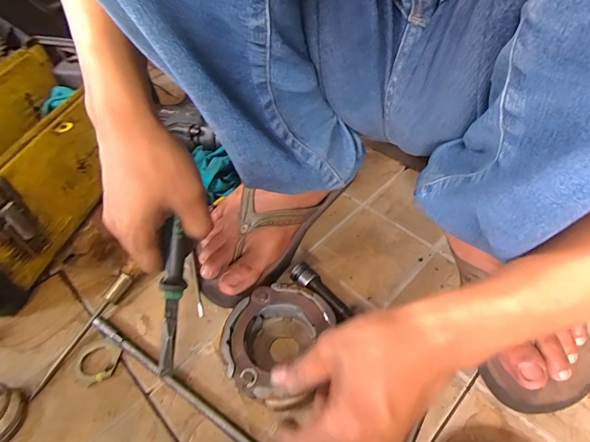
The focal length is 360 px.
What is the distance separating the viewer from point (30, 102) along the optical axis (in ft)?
1.835

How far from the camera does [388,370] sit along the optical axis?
0.224 metres

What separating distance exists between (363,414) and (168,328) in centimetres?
17.0

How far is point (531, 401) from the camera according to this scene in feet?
0.919

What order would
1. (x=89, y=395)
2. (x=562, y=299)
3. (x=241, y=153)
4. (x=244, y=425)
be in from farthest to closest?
(x=89, y=395) > (x=244, y=425) > (x=241, y=153) > (x=562, y=299)

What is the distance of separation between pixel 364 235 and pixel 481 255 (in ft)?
0.430

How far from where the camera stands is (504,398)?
0.285 meters

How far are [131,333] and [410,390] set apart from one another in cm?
27.5

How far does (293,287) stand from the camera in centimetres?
34.3

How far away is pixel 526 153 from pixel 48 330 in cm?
44.4

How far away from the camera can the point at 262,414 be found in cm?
30.6

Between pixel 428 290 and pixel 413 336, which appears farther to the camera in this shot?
pixel 428 290

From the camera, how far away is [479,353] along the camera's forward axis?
22.7 centimetres

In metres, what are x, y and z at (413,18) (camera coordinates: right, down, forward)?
(0.090, -0.153, 0.270)

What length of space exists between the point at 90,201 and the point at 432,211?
408 millimetres

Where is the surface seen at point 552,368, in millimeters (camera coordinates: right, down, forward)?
(208, 119, 282)

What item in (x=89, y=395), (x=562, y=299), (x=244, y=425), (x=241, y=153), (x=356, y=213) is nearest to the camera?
(x=562, y=299)

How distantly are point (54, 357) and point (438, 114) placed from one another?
16.43 inches

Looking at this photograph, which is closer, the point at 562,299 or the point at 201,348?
the point at 562,299

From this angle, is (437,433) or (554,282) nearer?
(554,282)

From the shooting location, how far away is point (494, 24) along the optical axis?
0.174 metres

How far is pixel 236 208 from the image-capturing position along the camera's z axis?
40.9 centimetres

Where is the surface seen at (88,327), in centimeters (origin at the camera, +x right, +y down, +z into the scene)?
(-20.3, 10.5, 37.4)
